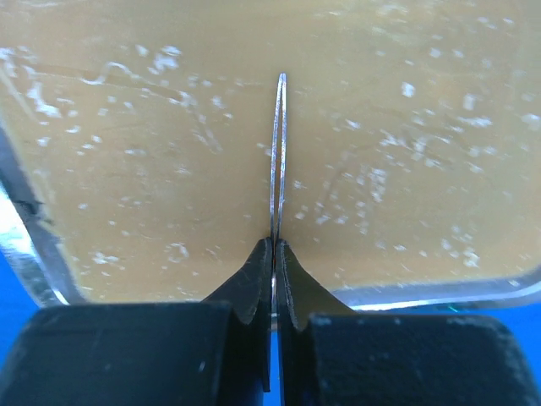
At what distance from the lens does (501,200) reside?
142mm

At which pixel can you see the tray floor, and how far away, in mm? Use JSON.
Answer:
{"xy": [153, 169], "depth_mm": 134}

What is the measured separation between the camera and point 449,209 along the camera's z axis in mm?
144

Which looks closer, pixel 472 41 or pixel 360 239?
pixel 472 41

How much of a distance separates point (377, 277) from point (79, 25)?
157 millimetres

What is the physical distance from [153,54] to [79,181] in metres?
0.061

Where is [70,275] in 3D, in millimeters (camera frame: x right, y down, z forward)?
(-97, 32, 155)

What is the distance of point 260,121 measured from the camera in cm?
12.6

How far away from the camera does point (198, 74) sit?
118 millimetres

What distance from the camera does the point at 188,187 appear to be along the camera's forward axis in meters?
0.138

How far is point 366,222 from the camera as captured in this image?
147mm

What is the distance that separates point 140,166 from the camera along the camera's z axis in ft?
0.438

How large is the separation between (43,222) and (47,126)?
43mm

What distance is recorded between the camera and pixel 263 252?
12.5 centimetres

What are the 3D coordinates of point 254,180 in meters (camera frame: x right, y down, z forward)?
(-0.009, -0.011, 0.137)

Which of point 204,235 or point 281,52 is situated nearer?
point 281,52

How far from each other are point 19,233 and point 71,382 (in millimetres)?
142

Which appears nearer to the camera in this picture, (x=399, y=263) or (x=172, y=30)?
(x=172, y=30)
